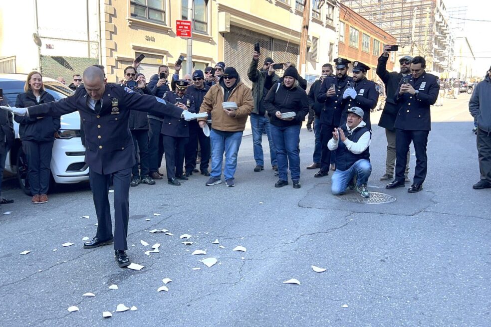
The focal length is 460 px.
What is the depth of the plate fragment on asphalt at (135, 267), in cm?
433.2
